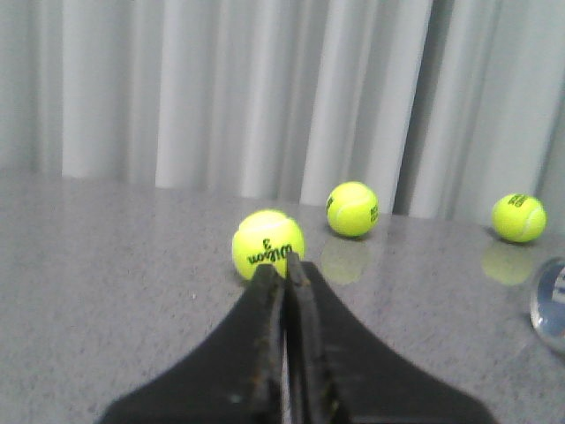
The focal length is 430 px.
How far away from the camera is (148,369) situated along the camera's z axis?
0.275m

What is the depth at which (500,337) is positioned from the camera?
362 millimetres

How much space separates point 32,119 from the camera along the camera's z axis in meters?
0.659

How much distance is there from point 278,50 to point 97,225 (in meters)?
0.334

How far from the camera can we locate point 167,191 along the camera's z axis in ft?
2.136

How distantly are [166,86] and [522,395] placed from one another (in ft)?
1.781

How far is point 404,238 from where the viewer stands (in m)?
0.575

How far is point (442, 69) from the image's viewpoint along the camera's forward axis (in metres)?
0.629

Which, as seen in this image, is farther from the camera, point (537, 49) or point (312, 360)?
point (537, 49)

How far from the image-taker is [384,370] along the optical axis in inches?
2.51

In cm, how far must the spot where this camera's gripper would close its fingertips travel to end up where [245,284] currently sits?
28.4

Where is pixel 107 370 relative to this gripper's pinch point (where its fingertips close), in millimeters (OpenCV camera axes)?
(-108, 75, 154)

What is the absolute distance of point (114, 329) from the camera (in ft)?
1.019

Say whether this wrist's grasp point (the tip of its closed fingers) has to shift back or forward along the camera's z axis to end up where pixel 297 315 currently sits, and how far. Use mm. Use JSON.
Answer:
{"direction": "back", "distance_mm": 26}

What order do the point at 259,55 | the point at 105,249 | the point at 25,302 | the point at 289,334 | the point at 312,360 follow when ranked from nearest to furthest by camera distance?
the point at 312,360, the point at 289,334, the point at 25,302, the point at 105,249, the point at 259,55

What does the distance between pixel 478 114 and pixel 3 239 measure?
638mm

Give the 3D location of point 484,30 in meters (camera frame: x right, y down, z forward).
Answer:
(0.285, -0.232, 0.623)

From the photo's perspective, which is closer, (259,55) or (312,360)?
(312,360)

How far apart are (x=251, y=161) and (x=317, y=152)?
101 mm

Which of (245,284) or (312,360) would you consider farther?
(245,284)

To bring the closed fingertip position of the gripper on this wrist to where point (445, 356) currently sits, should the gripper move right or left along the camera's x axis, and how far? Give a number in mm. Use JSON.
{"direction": "right", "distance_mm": 122}

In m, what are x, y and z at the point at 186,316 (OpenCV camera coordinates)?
(-0.074, 0.094, 0.336)

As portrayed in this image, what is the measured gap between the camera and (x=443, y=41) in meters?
0.626

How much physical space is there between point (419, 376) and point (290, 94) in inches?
24.05

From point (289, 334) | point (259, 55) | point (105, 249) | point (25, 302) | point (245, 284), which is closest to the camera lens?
point (289, 334)

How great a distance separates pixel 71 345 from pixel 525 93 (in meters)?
0.652

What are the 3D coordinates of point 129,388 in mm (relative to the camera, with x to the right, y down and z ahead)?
(-90, 114, 258)
